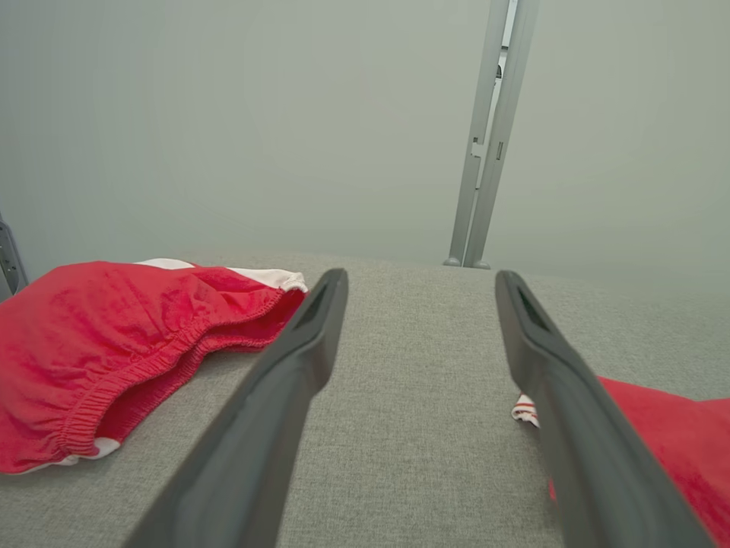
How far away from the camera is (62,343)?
0.827ft

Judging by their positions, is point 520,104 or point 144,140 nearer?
point 520,104

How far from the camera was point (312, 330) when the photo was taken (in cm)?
8.3

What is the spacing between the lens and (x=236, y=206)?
82.2cm

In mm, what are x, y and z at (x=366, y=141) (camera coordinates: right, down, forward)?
(5, -263, 734)

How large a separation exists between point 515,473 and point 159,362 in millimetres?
255

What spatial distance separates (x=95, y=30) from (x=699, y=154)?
119.2 cm

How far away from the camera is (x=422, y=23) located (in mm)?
630

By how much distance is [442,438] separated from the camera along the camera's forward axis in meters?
0.252

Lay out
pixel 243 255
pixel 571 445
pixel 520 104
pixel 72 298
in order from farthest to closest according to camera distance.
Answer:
pixel 520 104, pixel 243 255, pixel 72 298, pixel 571 445

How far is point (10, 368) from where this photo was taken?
0.240m

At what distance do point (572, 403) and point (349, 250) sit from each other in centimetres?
78.3

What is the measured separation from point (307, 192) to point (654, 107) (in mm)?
713

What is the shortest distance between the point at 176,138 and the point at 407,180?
1.534 ft

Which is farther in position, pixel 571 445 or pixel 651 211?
pixel 651 211

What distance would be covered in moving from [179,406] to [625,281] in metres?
0.920

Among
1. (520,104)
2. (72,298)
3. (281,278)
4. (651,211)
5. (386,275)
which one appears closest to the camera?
(72,298)

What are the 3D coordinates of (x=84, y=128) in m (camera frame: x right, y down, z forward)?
(-0.553, -0.289, 0.770)

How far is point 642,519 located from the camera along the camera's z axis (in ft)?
0.150

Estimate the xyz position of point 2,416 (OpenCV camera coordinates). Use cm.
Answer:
(-21.1, 8.3, 23.1)

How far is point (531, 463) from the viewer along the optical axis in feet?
0.772

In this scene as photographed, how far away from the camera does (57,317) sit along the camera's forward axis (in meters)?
0.263
